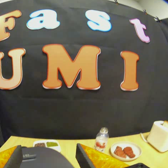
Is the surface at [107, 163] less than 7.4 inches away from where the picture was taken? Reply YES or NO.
YES
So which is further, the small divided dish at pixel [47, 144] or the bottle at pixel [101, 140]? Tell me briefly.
The small divided dish sits farther back.
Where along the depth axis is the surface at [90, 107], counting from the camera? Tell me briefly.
About 28.9 inches.
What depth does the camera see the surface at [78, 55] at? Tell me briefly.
Maybe 27.6 inches.
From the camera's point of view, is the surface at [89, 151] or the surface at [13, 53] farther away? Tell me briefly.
My answer is the surface at [13, 53].
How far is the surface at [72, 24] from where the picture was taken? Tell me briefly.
I'd estimate 27.3 inches.
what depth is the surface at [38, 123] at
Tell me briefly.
It's 27.3 inches away.
